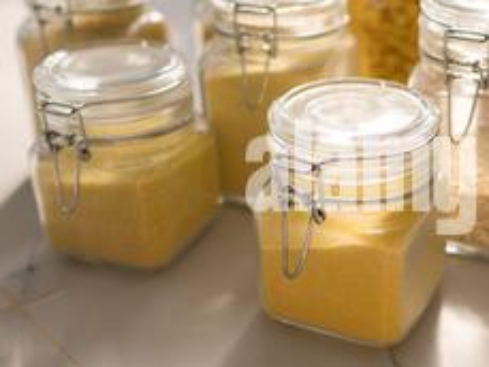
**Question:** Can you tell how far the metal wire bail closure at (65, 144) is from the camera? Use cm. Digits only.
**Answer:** 77.8

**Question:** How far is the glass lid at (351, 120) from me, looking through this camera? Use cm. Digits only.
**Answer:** 71.8

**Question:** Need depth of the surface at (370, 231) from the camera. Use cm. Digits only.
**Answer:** 71.4

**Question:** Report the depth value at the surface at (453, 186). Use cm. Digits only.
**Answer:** 79.6

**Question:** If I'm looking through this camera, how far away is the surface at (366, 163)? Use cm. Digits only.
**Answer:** 69.9

